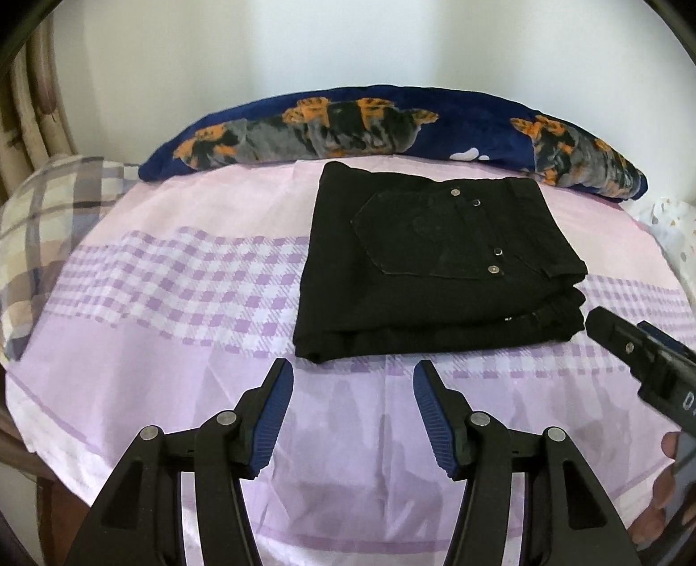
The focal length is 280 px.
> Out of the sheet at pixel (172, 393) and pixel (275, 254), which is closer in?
The sheet at pixel (172, 393)
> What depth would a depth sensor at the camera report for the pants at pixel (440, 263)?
22.9 cm
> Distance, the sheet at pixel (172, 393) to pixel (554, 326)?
32.8 cm
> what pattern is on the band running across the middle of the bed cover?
purple and white gingham checks
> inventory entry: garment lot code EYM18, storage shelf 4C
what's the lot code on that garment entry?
the garment lot code is EYM18.
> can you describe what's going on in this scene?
a folded black garment with a pocket and small metal studs or buttons lies on a pink and lilac bed cover. behind it is a rolled or bunched navy fabric with a grey and orange animal print, and a plaid fabric sits off to the left. black gripper fingers reach in from the bottom, with another black device and someone's fingers at the right edge.
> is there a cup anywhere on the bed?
no, there isn't
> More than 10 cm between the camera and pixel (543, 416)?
Yes
